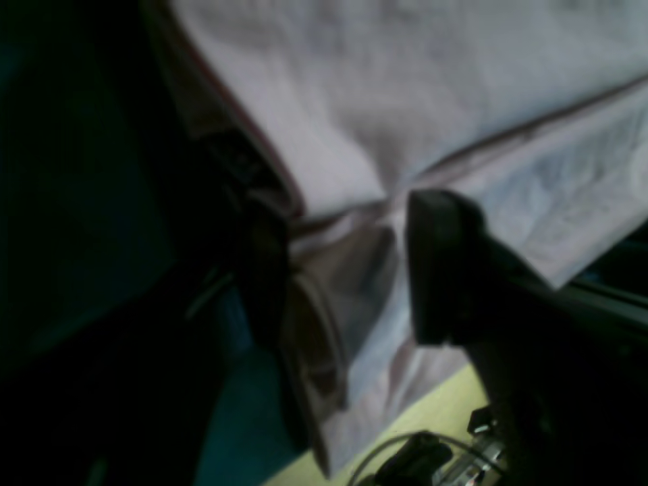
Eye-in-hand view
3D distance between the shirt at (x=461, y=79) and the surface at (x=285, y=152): 0.077 m.
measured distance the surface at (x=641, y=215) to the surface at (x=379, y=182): 0.257 m.
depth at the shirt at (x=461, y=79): 0.126 m.
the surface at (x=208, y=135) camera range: 0.099 m.
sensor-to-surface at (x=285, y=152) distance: 0.091 m.
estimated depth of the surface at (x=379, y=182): 0.109 m.
